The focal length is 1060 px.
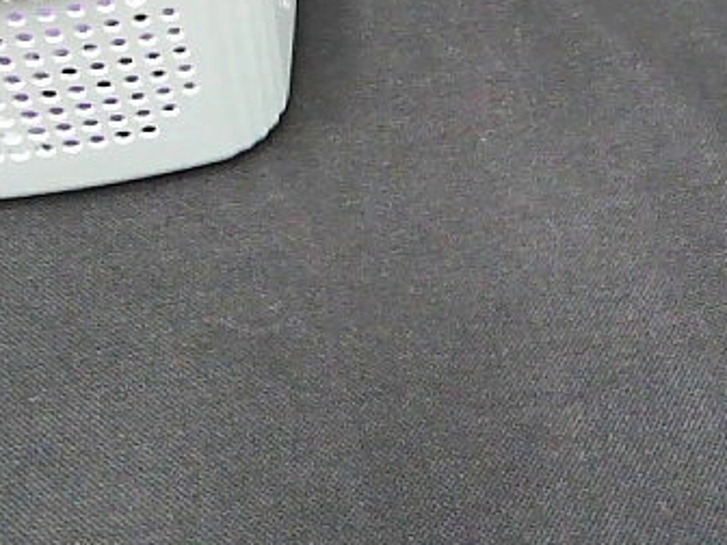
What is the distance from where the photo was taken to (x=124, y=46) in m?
0.348

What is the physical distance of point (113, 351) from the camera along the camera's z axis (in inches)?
14.99

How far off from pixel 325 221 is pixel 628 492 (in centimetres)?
14.2

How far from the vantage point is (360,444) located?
14.01 inches

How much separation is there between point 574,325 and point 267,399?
0.352ft

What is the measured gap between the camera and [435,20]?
45.4 centimetres

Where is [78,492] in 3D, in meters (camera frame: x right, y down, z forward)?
(-0.090, 0.068, 0.356)

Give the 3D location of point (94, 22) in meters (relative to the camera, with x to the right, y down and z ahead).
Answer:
(-0.086, -0.079, 0.336)

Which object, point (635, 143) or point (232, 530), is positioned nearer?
point (232, 530)

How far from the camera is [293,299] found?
38.4 cm

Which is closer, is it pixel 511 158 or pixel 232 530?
pixel 232 530

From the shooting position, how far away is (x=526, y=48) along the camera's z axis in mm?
442

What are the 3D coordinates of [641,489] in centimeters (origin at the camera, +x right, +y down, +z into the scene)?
(8.6, 6.7, 34.1)

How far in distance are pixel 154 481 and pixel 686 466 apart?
16.8 cm

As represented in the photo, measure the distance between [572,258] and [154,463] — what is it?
15.8 cm

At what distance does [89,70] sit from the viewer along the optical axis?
0.355 m

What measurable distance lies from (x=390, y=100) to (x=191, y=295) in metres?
0.114

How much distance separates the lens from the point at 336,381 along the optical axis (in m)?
0.367

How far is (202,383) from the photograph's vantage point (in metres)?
0.371

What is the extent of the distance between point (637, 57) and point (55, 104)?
23.3cm
